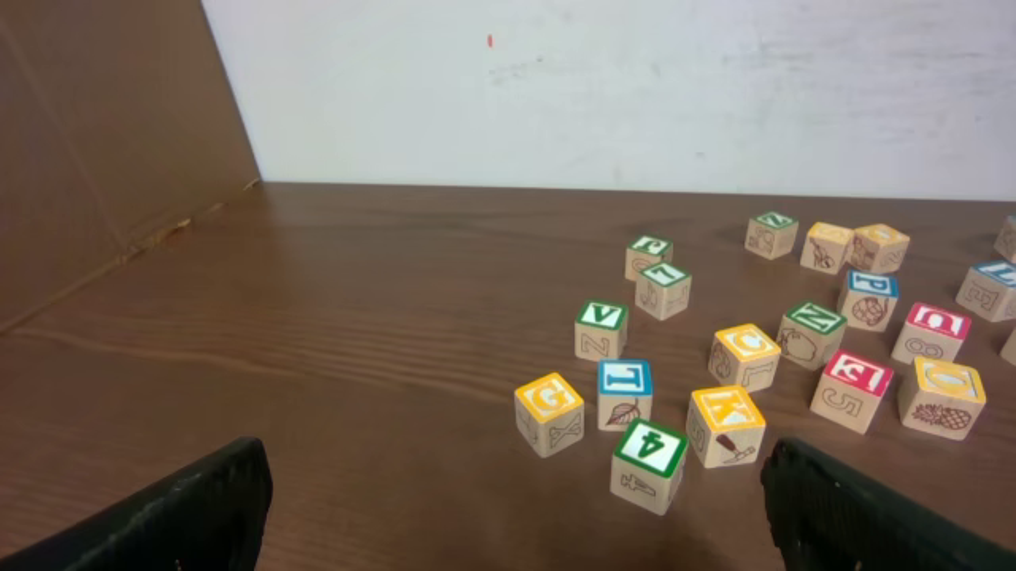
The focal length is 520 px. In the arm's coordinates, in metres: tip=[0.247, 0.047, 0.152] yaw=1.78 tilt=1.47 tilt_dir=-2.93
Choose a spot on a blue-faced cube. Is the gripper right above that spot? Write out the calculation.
Blue-faced cube: pixel (626, 375)
Going straight down, the gripper lands: below the image
Error right in the image ≈ 0.061 m
Error up in the image ≈ 0.167 m
Image right, in the arm's axes = (cos(yaw), sin(yaw)) = (cos(1.78), sin(1.78)) = (-0.208, 0.978)
Image up, in the arm's axes = (-sin(yaw), cos(yaw)) = (-0.978, -0.208)
Move = error right * image right + error up * image up = 0.061 * (-0.208, 0.978) + 0.167 * (-0.978, -0.208) = (-0.176, 0.025) m
Target = tip + move = (0.247, 0.047) + (-0.176, 0.025) = (0.071, 0.072) m
Distance to move = sqrt((-0.176)^2 + 0.025^2) = 0.178 m
Lined up (within 0.02 m)? 0.178 >= 0.02, so no
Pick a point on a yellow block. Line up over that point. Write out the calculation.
Yellow block: pixel (548, 395)
Going straight down, the gripper lands: below the image
Error right in the image ≈ 0.014 m
Error up in the image ≈ 0.153 m
Image right, in the arm's axes = (cos(yaw), sin(yaw)) = (cos(1.78), sin(1.78)) = (-0.208, 0.978)
Image up, in the arm's axes = (-sin(yaw), cos(yaw)) = (-0.978, -0.208)
Move = error right * image right + error up * image up = 0.014 * (-0.208, 0.978) + 0.153 * (-0.978, -0.208) = (-0.153, -0.018) m
Target = tip + move = (0.247, 0.047) + (-0.153, -0.018) = (0.094, 0.029) m
Distance to move = sqrt((-0.153)^2 + (-0.018)^2) = 0.154 m
Lined up to begin with (within 0.02 m)? 0.154 >= 0.02, so no
